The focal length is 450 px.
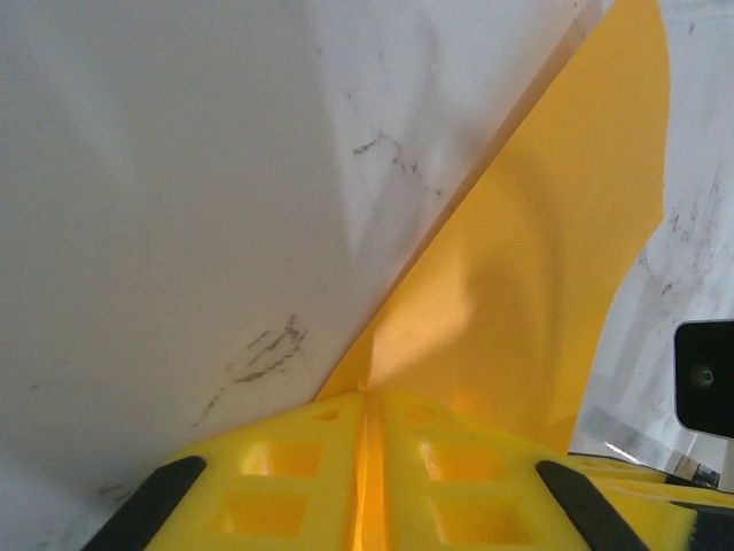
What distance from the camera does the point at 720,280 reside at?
0.32 meters

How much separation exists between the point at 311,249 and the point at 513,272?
0.06 m

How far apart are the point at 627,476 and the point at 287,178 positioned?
0.14m

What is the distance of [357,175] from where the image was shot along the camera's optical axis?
73mm

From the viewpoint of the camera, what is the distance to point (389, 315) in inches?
3.49

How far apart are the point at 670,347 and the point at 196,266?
11.96 inches

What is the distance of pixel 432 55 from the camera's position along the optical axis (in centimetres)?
7.5

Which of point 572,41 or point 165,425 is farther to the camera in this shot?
point 572,41

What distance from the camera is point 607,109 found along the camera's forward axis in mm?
114

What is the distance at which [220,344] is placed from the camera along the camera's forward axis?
66 millimetres

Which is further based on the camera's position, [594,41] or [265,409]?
[594,41]

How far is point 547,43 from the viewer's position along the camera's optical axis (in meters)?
0.10

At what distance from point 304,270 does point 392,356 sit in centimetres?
3.0

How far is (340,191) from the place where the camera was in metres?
0.07

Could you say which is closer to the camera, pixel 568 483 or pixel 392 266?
pixel 568 483

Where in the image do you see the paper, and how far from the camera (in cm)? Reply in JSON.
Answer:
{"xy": [539, 264], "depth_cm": 11.7}

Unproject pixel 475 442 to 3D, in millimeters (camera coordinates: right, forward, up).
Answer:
(17, 70, -26)

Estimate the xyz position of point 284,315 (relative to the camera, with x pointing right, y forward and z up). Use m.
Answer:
(-0.013, 0.072, -0.007)
